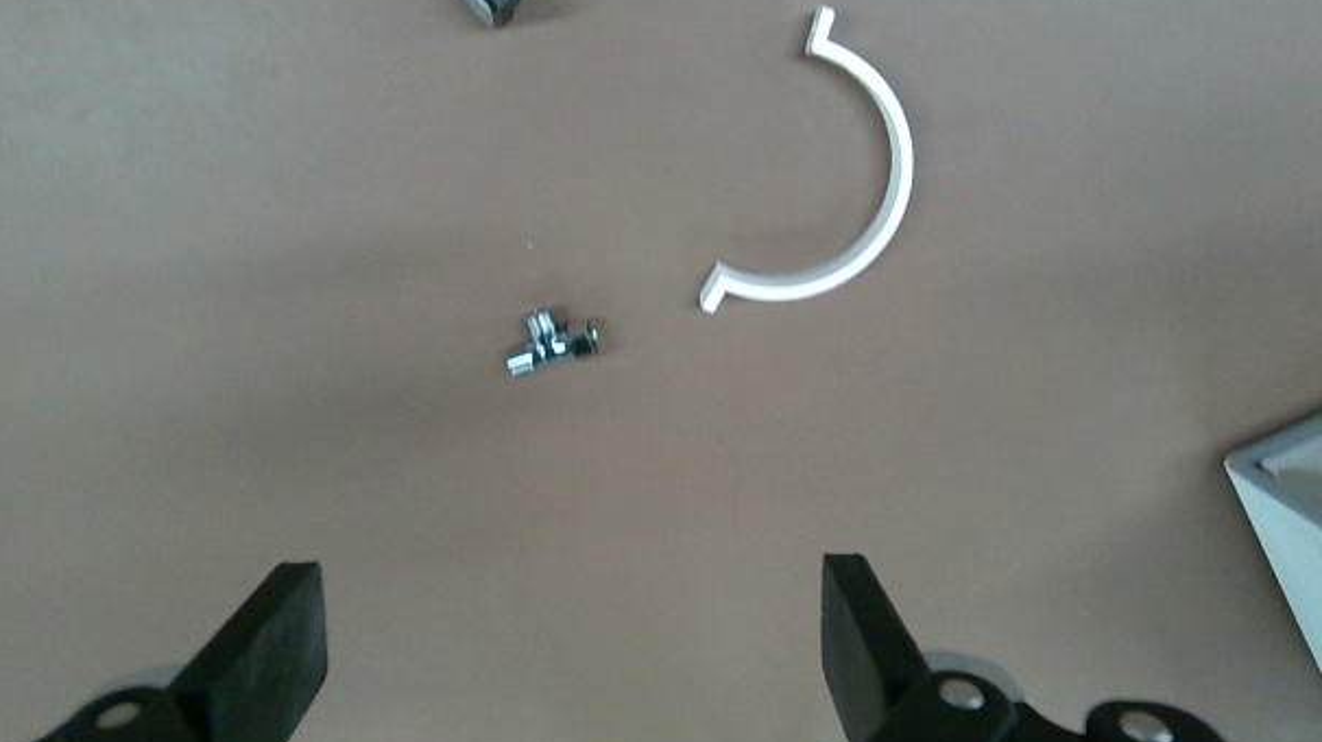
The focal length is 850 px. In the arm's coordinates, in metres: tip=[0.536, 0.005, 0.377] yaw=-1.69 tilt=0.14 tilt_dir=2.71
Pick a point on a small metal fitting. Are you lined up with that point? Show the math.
Small metal fitting: pixel (553, 345)
Going straight down, the gripper lands at: (640, 221)
Gap right in the picture ≈ -0.057 m
Gap up in the picture ≈ -0.076 m
Picture right, in the arm's axes = (cos(yaw), sin(yaw)) = (cos(-1.69), sin(-1.69)) = (-0.119, -0.993)
Picture up, in the arm's axes = (-sin(yaw), cos(yaw)) = (0.993, -0.119)
Move = gap right × picture right + gap up × picture up = -0.057 × (-0.119, -0.993) + (-0.076) × (0.993, -0.119) = (-0.069, 0.066) m
New position = tip + move = (0.536, 0.005) + (-0.069, 0.066) = (0.467, 0.071) m
Length of the move = √((-0.069)² + 0.066²) = 0.095 m
Lined up (within 0.02 m)? 0.095 ≥ 0.02, so no
